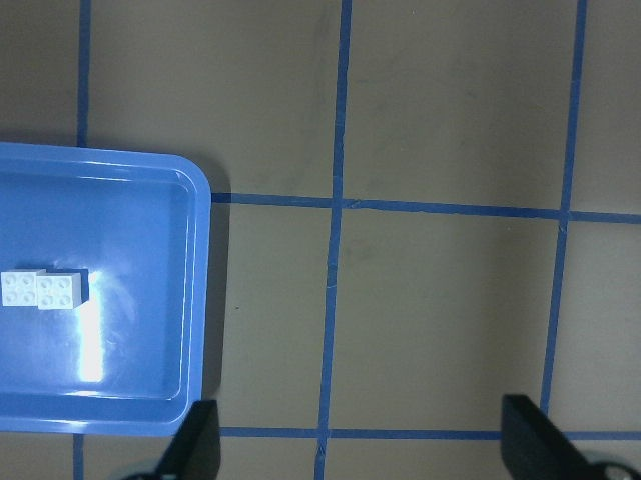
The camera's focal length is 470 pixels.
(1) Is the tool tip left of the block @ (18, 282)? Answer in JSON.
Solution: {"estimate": false}
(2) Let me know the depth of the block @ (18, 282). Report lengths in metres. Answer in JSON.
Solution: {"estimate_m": 0.43}
